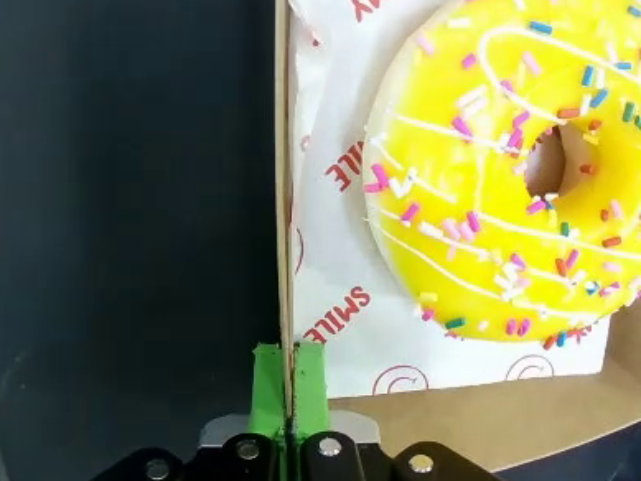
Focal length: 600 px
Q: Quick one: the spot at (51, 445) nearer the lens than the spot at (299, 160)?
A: no
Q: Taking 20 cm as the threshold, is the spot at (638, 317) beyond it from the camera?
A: no
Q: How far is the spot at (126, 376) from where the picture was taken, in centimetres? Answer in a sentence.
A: The range from the camera to the spot at (126, 376) is 16.2 cm.
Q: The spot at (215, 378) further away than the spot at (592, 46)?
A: yes
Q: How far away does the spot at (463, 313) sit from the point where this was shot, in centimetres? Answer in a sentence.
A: Along the camera's viewing axis, the spot at (463, 313) is 12.6 cm out.
